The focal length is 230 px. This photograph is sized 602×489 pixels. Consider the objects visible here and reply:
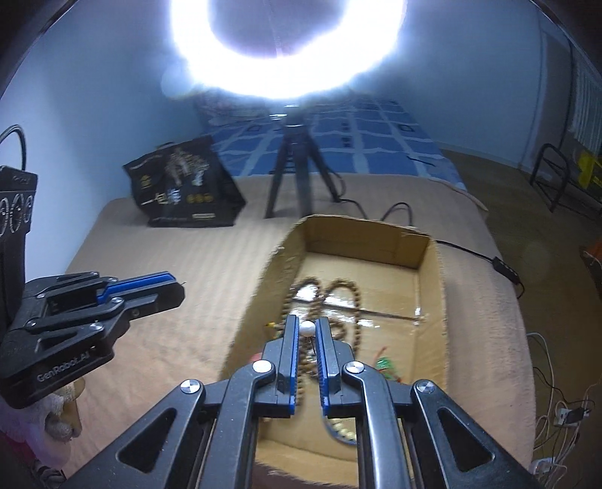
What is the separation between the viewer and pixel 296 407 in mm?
191

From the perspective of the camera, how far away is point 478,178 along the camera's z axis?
3.419 ft

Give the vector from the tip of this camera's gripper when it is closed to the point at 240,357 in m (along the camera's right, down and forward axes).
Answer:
(-0.057, 0.050, 0.060)

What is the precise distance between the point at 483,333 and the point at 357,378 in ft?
0.825

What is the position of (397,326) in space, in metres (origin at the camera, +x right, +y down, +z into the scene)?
(0.106, 0.072, 0.236)

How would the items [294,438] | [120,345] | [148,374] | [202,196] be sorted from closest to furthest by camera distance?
[294,438] → [148,374] → [120,345] → [202,196]

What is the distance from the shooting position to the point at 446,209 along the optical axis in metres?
0.364

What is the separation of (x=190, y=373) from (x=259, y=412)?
0.702 feet

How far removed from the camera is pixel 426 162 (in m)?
0.504

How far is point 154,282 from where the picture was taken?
129 mm

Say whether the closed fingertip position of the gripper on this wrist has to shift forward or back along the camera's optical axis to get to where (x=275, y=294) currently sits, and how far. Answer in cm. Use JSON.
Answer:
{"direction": "forward", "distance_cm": 12.0}

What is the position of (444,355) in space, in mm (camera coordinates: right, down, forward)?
(117, 78, 154)

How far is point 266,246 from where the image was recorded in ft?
1.131

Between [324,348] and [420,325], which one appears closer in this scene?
[324,348]

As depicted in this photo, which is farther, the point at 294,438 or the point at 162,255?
the point at 162,255

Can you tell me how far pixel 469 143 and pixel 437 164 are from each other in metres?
1.241

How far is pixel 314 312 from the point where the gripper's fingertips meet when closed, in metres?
0.128

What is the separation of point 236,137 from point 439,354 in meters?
0.869

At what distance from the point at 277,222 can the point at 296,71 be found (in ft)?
0.795

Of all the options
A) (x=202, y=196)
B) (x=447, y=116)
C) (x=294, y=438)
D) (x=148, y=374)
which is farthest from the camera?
(x=447, y=116)

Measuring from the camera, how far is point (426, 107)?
110.3cm

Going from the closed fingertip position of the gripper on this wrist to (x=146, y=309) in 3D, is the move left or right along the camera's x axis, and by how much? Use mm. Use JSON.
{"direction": "left", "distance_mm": 92}

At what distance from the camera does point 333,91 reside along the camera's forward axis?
0.774 meters

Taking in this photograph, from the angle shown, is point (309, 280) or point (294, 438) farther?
point (309, 280)

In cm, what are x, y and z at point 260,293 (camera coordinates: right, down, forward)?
(-4.1, 3.2, 22.4)

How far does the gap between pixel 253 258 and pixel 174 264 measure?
0.464 ft

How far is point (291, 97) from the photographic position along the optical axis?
21.5 cm
